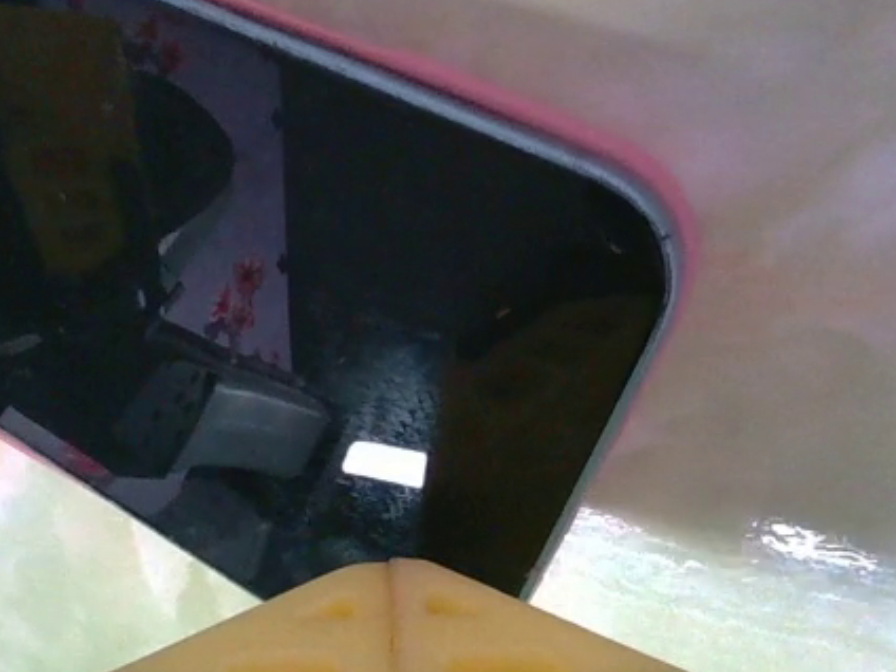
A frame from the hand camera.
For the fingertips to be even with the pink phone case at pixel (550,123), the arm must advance 3 centimetres.
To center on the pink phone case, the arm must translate right.
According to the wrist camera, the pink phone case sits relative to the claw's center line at 5 centimetres up.
